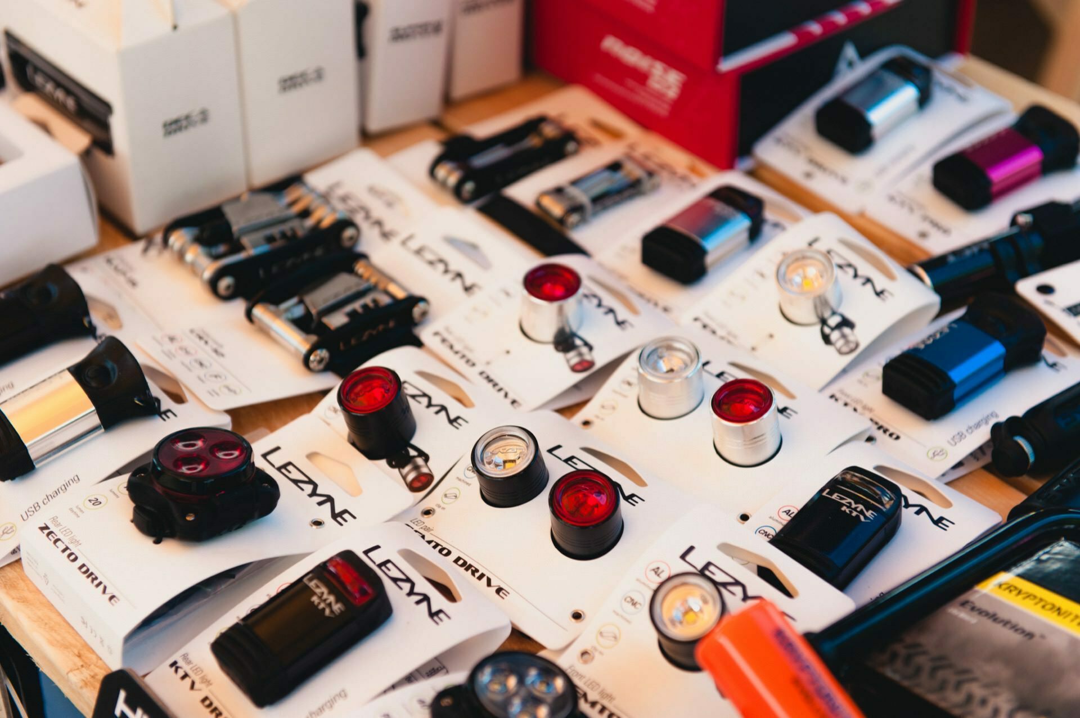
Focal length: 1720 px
Operator: How much distance separates the camera from the white retail display card @ (191, 563) (centimetres)? Just the number.
Robot: 63.5
Operator: Where along the depth axis is the round tail light @ (685, 615), counting from the camera (centimetres)? Just the number.
Robot: 60.1
Operator: Guess how far the black bike light @ (302, 628) is from the lens. Measure in centimetres. Just the number.
Robot: 60.6
Operator: Please compare the spot at pixel (35, 73) and the spot at pixel (770, 499) and say which is nearer to the camera.
Robot: spot at pixel (770, 499)
Operator: Estimate, in the real 3D scene, the distance from the black bike light @ (302, 628) to the white retail display card @ (191, 563). Measure in centimetres. Just the number.
Robot: 5.7
Operator: What's the distance to the white packaging card @ (367, 656) from the camera position (centimetres)? Just the number.
Robot: 61.0
Operator: The spot at pixel (632, 486) is how far from the camera (centimetres)? Just the number.
Robot: 67.5
